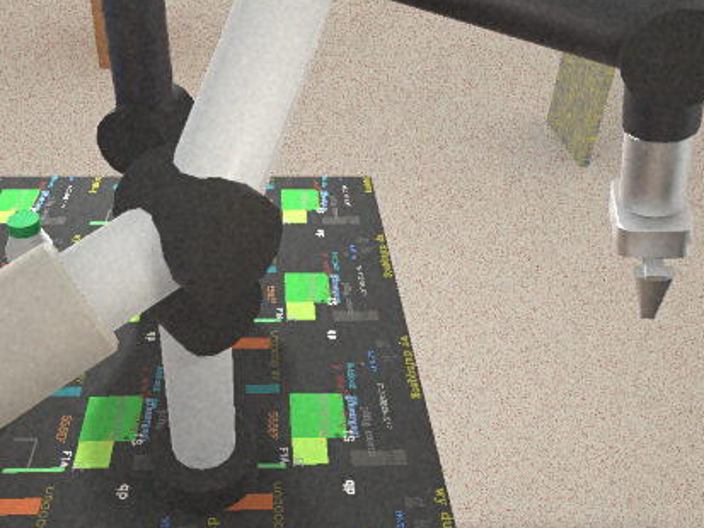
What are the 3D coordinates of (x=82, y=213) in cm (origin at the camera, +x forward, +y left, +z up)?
(89.3, 33.5, 6.2)

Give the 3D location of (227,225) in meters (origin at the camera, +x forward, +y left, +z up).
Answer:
(0.367, 0.063, 0.019)

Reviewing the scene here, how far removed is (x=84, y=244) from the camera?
14.53 inches

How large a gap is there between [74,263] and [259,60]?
141 millimetres

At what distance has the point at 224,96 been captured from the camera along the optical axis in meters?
0.379

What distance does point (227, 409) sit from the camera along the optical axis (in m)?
0.546

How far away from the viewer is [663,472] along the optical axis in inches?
62.95

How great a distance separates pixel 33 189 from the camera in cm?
93.0

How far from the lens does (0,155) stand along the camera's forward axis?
2.468 meters

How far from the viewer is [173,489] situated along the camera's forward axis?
55.9 cm

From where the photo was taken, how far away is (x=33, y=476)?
1.933 ft

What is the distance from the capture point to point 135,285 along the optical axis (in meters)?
0.368

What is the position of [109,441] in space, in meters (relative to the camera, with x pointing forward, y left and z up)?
(0.622, 0.206, -0.151)
